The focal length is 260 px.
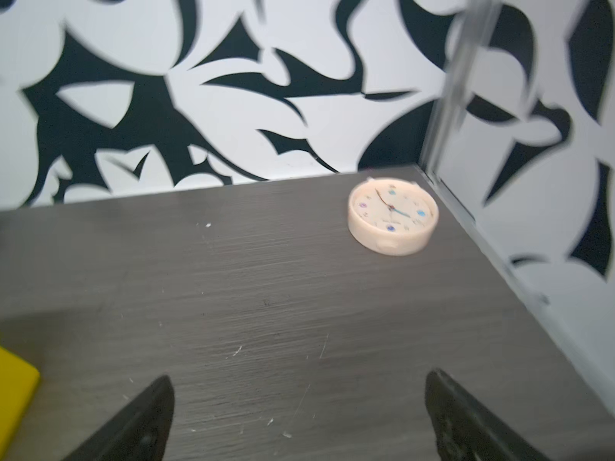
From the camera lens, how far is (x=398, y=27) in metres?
0.400

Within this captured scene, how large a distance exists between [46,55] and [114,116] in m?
0.103

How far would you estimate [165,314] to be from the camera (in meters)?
0.302

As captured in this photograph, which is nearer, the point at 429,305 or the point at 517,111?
the point at 429,305

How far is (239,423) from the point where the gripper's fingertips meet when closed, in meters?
0.178

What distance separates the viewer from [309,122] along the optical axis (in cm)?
47.2

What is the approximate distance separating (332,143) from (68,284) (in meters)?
0.454

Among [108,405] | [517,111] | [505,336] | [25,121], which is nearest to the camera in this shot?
[108,405]

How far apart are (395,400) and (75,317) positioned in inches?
14.36

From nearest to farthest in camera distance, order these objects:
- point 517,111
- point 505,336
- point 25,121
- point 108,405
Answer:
point 108,405
point 505,336
point 517,111
point 25,121

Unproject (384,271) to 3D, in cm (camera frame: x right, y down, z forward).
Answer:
(9.9, 5.0, 33.4)

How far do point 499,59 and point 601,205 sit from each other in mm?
224

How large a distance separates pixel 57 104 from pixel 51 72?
47 millimetres

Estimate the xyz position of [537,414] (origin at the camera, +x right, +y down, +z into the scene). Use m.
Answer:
(0.201, 0.149, 0.222)

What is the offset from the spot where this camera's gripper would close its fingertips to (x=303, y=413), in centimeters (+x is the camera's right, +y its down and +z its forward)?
(-0.5, 10.0, 13.3)

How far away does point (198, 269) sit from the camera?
348 millimetres

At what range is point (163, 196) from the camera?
48.8 cm

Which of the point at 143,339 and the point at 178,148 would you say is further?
the point at 178,148

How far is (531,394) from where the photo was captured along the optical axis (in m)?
0.233

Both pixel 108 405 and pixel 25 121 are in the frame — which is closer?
pixel 108 405

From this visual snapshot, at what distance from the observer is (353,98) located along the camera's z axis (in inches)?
17.87

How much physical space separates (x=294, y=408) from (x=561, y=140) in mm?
396

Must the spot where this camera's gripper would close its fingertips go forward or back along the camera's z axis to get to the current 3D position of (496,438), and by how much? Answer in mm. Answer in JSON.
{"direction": "back", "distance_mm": 34}

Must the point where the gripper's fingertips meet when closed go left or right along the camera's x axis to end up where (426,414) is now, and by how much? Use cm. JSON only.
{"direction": "right", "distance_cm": 10.2}

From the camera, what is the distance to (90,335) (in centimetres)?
28.9

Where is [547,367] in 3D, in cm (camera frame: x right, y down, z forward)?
(23.4, 12.5, 24.9)

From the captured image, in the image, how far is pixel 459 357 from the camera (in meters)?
0.257
